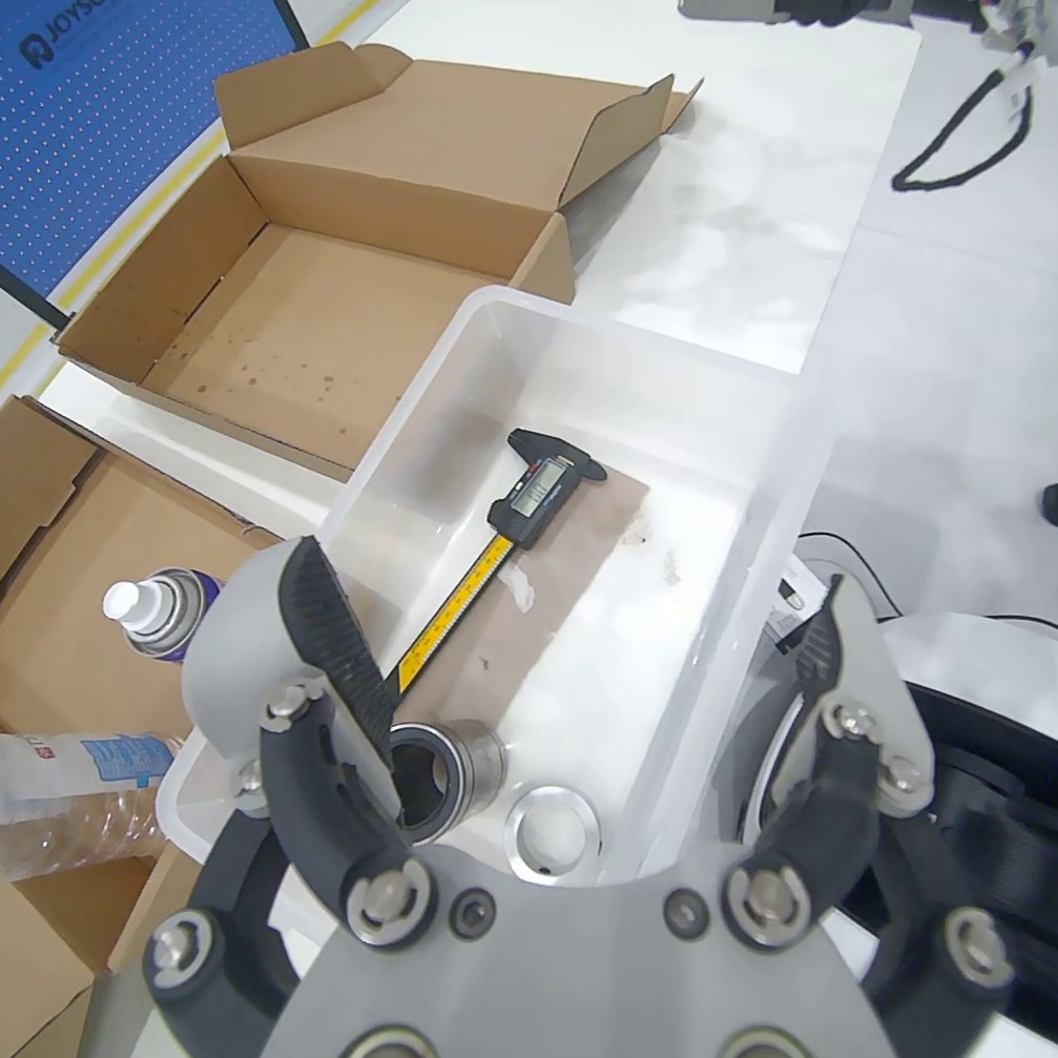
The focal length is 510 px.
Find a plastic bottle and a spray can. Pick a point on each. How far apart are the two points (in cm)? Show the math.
Plastic bottle: pixel (54, 790), depth ≈ 20.1 cm
Spray can: pixel (154, 614), depth ≈ 21.0 cm
Difference in the image plane ≈ 9.1 cm
Depth difference = 21.0 - 20.1 = 0.9 cm
Straight-line distance = √(difference in the image plane² + depth difference²) = √(9.1² + 0.9²) = 9.1 cm
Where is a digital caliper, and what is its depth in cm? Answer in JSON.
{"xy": [530, 495], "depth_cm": 31.5}
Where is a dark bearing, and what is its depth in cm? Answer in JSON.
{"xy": [455, 763], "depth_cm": 21.4}
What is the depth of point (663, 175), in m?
0.419
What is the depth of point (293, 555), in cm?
10.6
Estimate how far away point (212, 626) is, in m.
0.091
